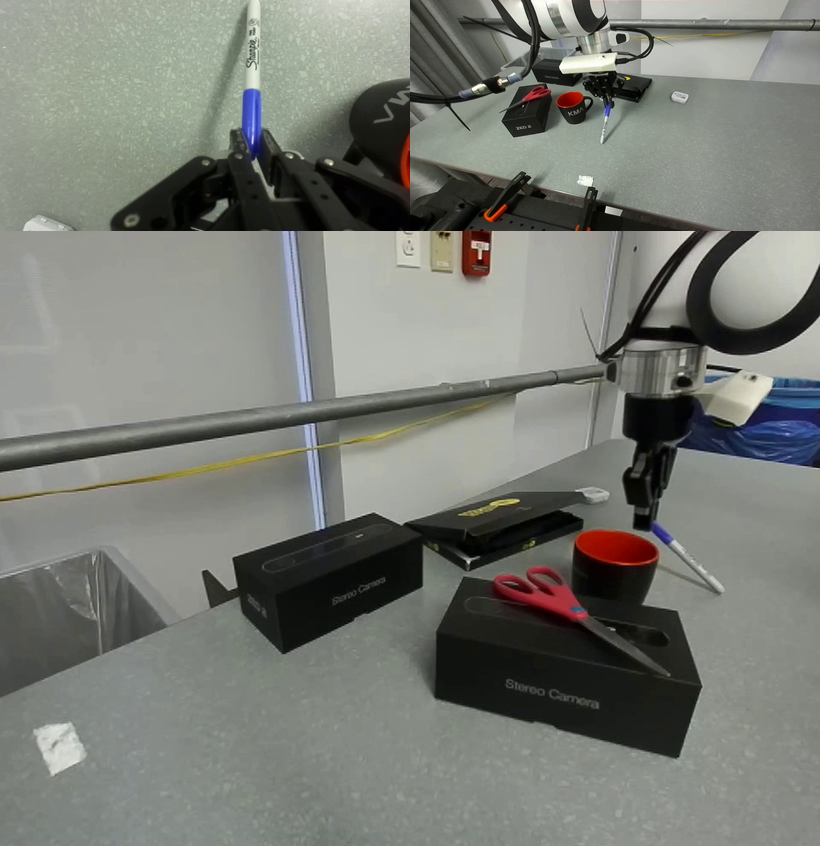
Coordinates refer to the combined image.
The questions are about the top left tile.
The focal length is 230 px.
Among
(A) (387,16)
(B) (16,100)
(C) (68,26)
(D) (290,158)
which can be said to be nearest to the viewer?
(D) (290,158)

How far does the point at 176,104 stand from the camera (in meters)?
0.25

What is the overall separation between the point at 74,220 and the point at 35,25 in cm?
23.3

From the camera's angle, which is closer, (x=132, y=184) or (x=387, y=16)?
(x=387, y=16)

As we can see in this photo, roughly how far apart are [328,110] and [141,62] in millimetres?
192

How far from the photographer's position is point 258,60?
18.9cm

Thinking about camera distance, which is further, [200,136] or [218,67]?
[200,136]

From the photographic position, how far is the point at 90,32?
0.23m

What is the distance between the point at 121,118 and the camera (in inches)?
10.09

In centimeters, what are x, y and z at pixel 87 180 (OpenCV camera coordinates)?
(-14.1, 7.7, 28.2)

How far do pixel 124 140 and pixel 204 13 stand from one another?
158 millimetres

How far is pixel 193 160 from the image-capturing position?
0.12 metres

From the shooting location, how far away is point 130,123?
0.842 ft

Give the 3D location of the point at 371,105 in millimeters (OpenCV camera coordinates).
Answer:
(133, -9, 189)

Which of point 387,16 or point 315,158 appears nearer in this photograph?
point 387,16

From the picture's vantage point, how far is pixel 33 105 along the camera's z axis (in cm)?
26.2

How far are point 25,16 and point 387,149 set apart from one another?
0.34 m

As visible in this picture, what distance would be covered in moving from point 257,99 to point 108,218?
0.796ft

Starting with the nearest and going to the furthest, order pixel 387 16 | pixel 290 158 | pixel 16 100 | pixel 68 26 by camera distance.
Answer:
pixel 290 158 < pixel 387 16 < pixel 68 26 < pixel 16 100

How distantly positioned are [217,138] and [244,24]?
116 millimetres

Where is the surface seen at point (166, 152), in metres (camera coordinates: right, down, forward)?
(-0.044, 0.040, 0.262)

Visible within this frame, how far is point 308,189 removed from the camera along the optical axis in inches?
3.60

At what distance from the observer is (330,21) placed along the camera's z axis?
0.21 m
